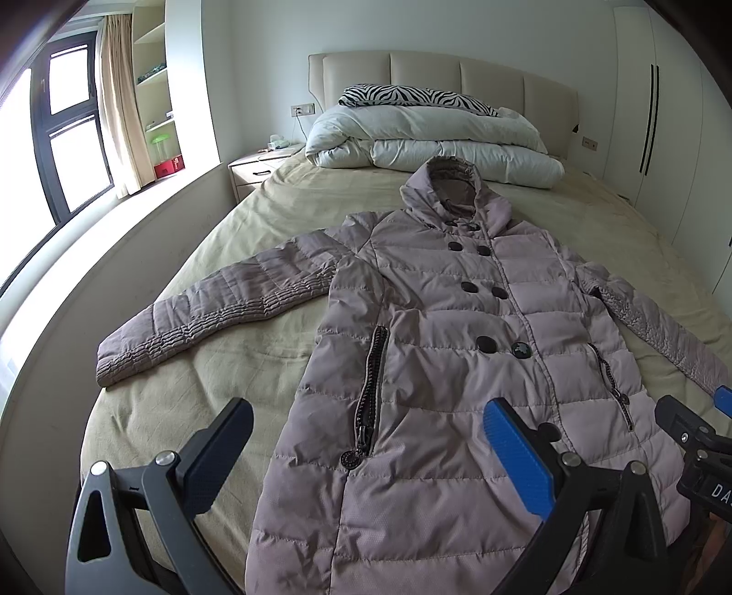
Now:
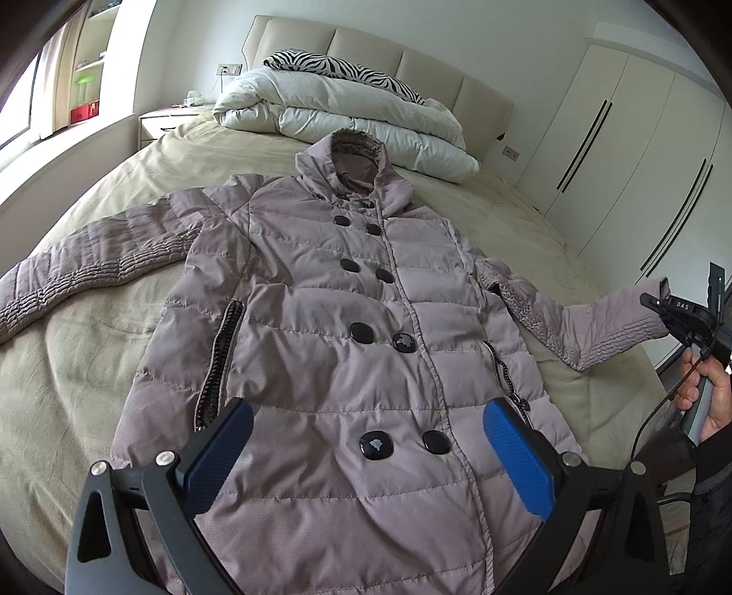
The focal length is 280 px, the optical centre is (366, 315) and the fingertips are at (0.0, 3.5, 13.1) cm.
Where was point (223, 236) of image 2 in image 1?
[359, 273]
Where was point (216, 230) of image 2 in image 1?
[351, 268]
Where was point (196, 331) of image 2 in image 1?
[351, 352]
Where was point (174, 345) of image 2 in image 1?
[333, 364]
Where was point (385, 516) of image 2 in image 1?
[505, 493]
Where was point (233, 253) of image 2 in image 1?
[370, 286]
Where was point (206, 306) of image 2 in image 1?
[356, 332]
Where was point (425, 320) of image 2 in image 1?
[537, 329]
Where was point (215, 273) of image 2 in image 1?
[359, 304]
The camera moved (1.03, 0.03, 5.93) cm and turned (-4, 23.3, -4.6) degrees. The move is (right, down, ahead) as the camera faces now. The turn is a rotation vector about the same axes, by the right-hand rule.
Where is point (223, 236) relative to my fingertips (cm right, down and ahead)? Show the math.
In image 1: (359, 273)
Lens distortion: too large to triangulate
Estimated depth: about 27.7 cm
Right of the camera: about -16.0 cm
Down from the camera: about -8.8 cm
Offset = (right, down, depth) - fingertips = (-16.0, -8.8, 27.7) - (0.0, 3.5, 13.1) = (-16.0, -12.3, 14.6) cm
Would closing now pinch that exact spot? no
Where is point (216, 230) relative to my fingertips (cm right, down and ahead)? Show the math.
In image 1: (351, 268)
Lens distortion: too large to triangulate
Estimated depth: about 27.7 cm
Right of the camera: about -17.1 cm
Down from the camera: about -9.7 cm
Offset = (right, down, depth) - fingertips = (-17.1, -9.7, 27.7) - (0.0, 3.5, 13.1) = (-17.1, -13.2, 14.6) cm
Would closing now pinch that exact spot? no
